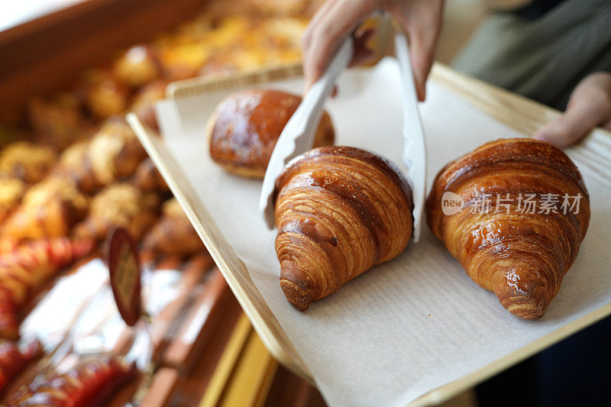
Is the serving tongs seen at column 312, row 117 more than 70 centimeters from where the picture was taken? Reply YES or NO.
NO
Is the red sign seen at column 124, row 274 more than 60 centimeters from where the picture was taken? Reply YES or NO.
NO
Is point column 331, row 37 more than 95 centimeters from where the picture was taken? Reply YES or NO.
NO
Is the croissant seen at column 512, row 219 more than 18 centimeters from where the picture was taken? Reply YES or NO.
YES
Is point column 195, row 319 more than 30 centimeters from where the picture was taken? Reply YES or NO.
YES
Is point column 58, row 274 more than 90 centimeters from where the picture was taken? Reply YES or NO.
NO
